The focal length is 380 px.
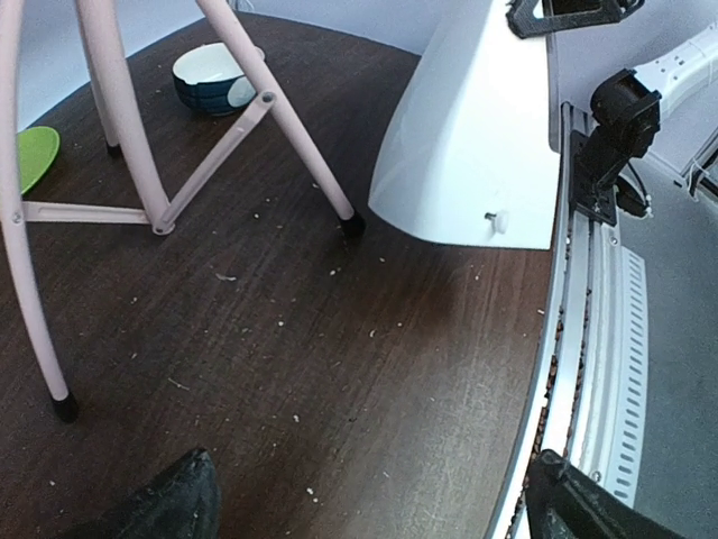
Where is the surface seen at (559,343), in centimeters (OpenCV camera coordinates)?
(17.1, 5.6, 30.8)

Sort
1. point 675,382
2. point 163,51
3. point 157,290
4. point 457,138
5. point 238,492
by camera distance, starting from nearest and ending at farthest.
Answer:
point 457,138 → point 238,492 → point 157,290 → point 675,382 → point 163,51

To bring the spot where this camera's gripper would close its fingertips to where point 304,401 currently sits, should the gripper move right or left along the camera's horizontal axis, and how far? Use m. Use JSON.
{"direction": "left", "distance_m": 0.046}

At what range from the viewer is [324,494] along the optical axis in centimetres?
21.7

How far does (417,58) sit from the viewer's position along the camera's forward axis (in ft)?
1.84

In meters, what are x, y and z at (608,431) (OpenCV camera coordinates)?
(0.205, 0.129, 0.262)

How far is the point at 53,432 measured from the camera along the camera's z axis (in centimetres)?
19.6

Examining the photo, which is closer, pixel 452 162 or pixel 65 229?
pixel 452 162

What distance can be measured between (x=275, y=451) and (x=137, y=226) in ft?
0.77

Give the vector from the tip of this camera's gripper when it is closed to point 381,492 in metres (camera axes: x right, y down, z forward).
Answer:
(0.007, 0.086, 0.130)

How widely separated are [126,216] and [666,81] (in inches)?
22.06

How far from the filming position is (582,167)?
1.430 feet

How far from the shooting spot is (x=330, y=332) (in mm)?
280

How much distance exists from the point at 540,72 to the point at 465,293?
0.19 m

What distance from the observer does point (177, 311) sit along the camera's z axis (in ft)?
0.88

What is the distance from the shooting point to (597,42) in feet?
1.53

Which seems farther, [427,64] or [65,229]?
[65,229]

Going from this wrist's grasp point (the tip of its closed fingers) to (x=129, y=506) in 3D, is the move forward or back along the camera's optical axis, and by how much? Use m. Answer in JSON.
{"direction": "back", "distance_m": 0.035}

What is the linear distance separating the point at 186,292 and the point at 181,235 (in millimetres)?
60

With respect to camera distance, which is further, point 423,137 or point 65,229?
point 65,229

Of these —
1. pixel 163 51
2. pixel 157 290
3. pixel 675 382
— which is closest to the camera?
pixel 157 290

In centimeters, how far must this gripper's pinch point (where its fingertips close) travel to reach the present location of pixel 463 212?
14.9

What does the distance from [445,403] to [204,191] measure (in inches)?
11.29

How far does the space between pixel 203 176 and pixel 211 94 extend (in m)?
0.18

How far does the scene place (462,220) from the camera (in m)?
0.20

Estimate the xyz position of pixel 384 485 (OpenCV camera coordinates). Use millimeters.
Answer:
(10, 135, 226)

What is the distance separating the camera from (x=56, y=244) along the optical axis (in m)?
0.28
